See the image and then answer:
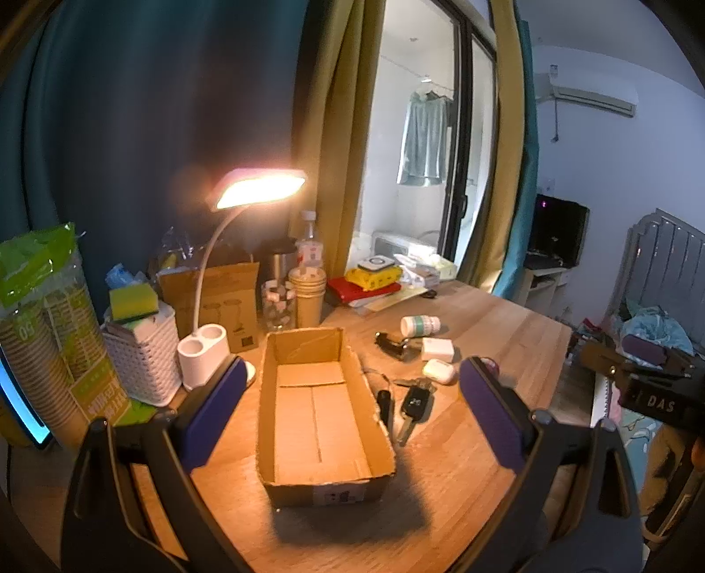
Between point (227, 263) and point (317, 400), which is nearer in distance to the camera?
point (317, 400)

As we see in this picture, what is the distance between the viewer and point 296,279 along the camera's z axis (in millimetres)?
503

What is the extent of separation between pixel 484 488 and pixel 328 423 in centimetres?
22.4

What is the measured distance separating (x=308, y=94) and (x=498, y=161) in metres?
1.084

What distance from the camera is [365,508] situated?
21.1cm

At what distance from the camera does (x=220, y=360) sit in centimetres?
36.6

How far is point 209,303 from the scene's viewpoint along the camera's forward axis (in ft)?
1.274

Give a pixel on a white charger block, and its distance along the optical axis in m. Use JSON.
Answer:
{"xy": [437, 349], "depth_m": 0.465}

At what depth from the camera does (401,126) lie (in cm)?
226.2

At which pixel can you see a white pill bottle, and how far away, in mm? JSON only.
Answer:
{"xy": [420, 325], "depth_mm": 529}

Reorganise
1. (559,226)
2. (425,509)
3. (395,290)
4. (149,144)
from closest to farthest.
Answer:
(425,509) → (149,144) → (395,290) → (559,226)

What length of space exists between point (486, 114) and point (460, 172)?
79.2 cm

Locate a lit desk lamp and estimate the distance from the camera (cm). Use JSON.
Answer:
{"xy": [260, 190], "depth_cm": 25.5}

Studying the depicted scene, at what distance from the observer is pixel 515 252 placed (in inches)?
44.12

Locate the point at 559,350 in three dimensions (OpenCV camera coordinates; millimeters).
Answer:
(499, 158, 487)

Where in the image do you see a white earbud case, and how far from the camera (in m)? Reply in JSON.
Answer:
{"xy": [439, 370], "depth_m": 0.419}

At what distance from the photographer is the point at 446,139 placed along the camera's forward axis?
5.761 ft

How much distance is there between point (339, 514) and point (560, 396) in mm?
1757

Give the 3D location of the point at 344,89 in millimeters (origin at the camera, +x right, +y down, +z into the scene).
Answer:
(-13, -449, 505)

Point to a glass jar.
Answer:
(278, 304)

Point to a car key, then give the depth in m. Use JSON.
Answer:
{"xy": [414, 406], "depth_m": 0.350}

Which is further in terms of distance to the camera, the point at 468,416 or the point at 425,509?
the point at 468,416

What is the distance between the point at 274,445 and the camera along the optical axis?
27.7 cm
